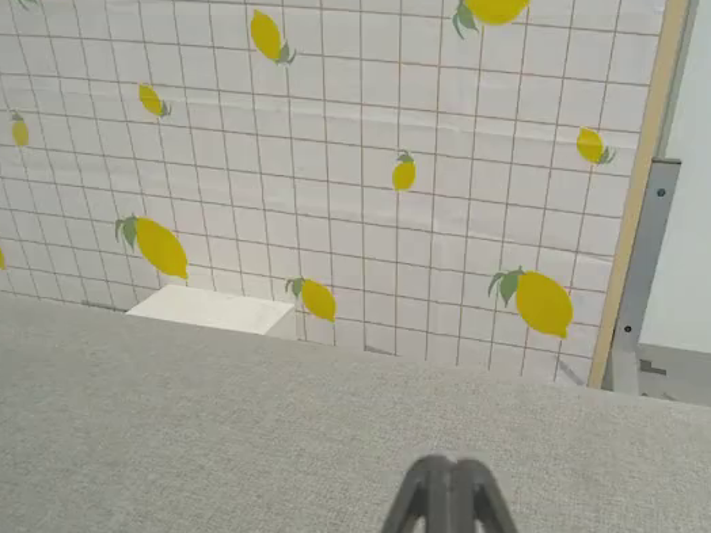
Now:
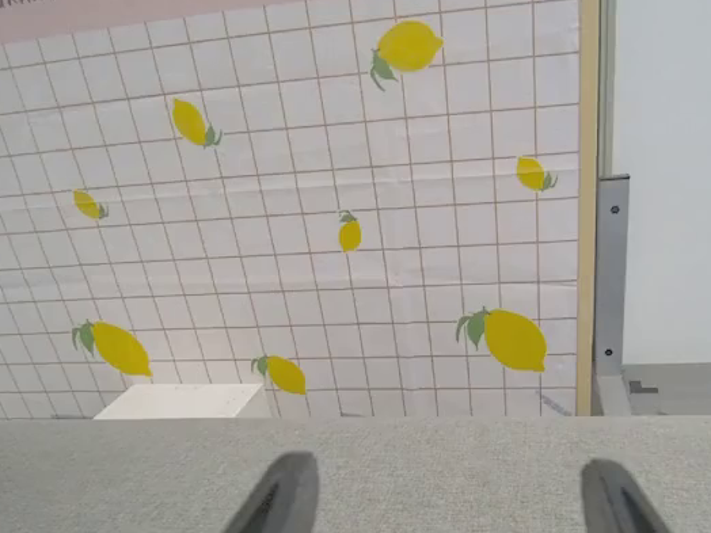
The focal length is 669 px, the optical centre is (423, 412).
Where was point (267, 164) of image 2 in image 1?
[336, 91]
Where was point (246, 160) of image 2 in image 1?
[315, 84]
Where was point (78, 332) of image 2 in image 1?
[121, 225]
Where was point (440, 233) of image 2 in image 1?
[491, 188]
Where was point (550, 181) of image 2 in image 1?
[606, 156]
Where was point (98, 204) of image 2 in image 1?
[162, 101]
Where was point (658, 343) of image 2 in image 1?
[675, 328]
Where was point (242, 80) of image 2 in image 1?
[325, 3]
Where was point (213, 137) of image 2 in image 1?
[287, 55]
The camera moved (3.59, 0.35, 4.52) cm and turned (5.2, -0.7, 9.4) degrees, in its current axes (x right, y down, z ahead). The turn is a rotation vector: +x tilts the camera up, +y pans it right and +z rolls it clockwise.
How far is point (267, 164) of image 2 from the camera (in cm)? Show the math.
Match in image 1: (336, 91)
Lens distortion: small
Corrected for the turn = (336, 91) rotated by (-5.2, 0.7, -9.4) degrees = (303, 180)
Disparity in x = 303 - 267 = 36 px
Pixels from centre = 303 - 423 = -120 px
Depth = (focal length * move right - pixels from centre * move ahead) / disparity = (669 * 3.59 - (-120) * 4.52) / 36 = (2401.71 - (-542.4)) / 36 = 2944.11 / 36 = 81.8 cm
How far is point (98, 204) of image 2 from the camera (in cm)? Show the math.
Match in image 1: (162, 101)
Lens distortion: small
Corrected for the turn = (162, 101) rotated by (-5.2, 0.7, -9.4) degrees = (139, 217)
Disparity in x = 139 - 98 = 41 px
Pixels from centre = 139 - 423 = -284 px
Depth = (focal length * move right - pixels from centre * move ahead) / disparity = (669 * 3.59 - (-284) * 4.52) / 41 = (2401.71 - (-1283.68)) / 41 = 3685.39 / 41 = 89.9 cm
